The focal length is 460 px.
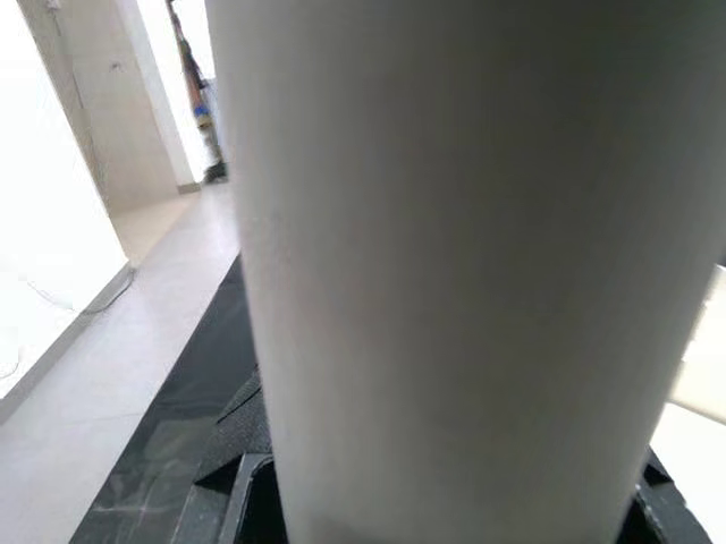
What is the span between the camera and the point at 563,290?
0.047 m

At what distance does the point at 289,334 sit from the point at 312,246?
1.2 cm

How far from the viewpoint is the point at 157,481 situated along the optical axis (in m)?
0.263

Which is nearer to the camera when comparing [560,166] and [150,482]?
[560,166]

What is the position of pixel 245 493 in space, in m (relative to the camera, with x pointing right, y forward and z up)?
(-0.016, 0.063, -0.031)

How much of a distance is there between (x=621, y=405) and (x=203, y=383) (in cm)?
32.4

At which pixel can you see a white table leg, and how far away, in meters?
(454, 283), 0.047 meters

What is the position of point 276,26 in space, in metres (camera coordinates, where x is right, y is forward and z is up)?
(-0.008, 0.045, 0.024)

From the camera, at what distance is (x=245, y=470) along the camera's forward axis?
65 mm

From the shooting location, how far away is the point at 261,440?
6.8 centimetres

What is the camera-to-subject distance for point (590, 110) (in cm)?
4.3

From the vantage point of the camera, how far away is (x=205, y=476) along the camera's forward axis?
6.6cm

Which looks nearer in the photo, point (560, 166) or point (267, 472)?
point (560, 166)

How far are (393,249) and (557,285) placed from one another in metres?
0.017

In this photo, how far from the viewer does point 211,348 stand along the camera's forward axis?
371 millimetres

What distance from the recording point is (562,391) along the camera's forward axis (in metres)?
0.051

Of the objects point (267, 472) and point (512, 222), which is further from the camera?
point (267, 472)

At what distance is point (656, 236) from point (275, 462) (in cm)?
5.6
